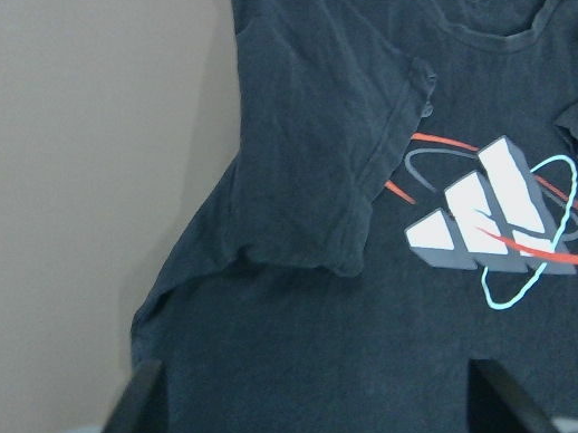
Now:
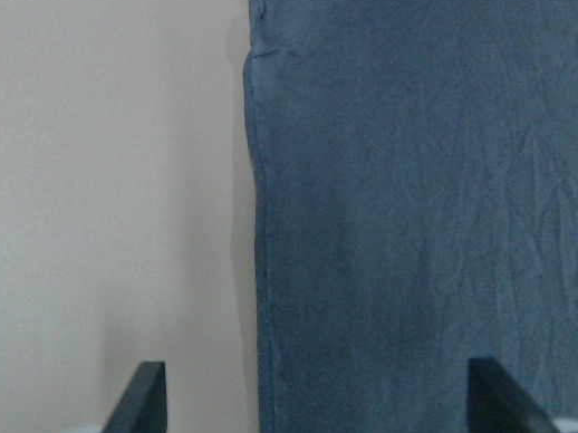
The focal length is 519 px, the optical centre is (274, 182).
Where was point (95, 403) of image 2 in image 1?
out of view
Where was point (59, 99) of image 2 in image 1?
out of view
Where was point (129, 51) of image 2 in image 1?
out of view
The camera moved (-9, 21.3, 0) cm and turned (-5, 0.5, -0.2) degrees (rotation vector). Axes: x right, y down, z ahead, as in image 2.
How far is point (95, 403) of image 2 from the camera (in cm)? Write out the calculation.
Same point in image 1: out of view, so can't triangulate
Depth ≈ 22.3 cm
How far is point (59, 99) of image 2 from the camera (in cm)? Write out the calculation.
Same point in image 1: out of view, so can't triangulate
Depth ≈ 24.6 cm
